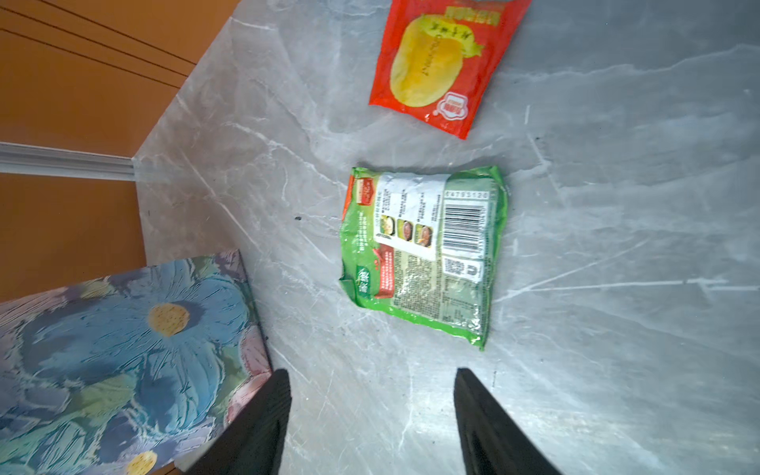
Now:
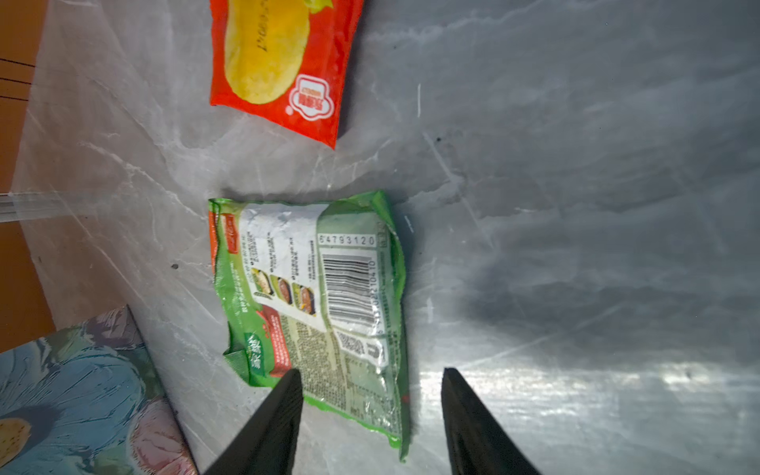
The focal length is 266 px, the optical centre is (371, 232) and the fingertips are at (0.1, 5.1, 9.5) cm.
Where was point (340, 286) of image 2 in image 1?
[455, 225]
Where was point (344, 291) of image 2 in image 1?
[458, 229]
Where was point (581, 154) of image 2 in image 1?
[629, 152]
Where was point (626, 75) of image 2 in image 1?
[659, 111]
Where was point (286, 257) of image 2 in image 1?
[415, 206]
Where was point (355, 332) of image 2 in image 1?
[461, 256]
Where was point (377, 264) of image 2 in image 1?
[487, 210]
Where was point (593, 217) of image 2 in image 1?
[633, 188]
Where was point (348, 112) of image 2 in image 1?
[475, 118]
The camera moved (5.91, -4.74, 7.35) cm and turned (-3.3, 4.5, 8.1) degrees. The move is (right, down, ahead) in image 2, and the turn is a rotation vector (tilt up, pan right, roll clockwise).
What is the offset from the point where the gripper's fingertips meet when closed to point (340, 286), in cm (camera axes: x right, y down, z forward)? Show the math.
In image 1: (455, 225)
Lens distortion: small
Without the rotation = (455, 225) rotated by (3.3, -4.5, -8.1) degrees = (430, 200)
Disparity in x = 430 - 340 = 90 px
Pixels from centre = 430 - 371 = 59 px
Depth = (focal length × move right - pixels from centre × move ahead) / disparity = (266 × 5.91 - 59 × 7.35) / 90 = (1572.06 - 433.65) / 90 = 1138.41 / 90 = 12.6 cm
Right of the camera ≈ -1.5 cm
Down from the camera ≈ 2.4 cm
From the fingertips = (right, down, depth) - fingertips = (-1.5, 2.4, 12.6) - (0.1, 5.1, 9.5) = (-1.6, -2.7, 3.1) cm
Would closing now pinch that exact spot? no
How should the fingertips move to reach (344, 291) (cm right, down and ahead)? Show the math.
In image 1: (458, 229)
Lens distortion: small
Without the rotation = (458, 229) rotated by (3.3, -4.5, -8.1) degrees = (433, 203)
Disparity in x = 433 - 344 = 89 px
Pixels from centre = 433 - 371 = 62 px
Depth = (focal length × move right - pixels from centre × move ahead) / disparity = (266 × 5.91 - 62 × 7.35) / 89 = (1572.06 - 455.7) / 89 = 1116.36 / 89 = 12.5 cm
Right of the camera ≈ -1.3 cm
Down from the camera ≈ 2.6 cm
From the fingertips = (right, down, depth) - fingertips = (-1.3, 2.6, 12.5) - (0.1, 5.1, 9.5) = (-1.4, -2.5, 3.0) cm
Would closing now pinch that exact spot? no
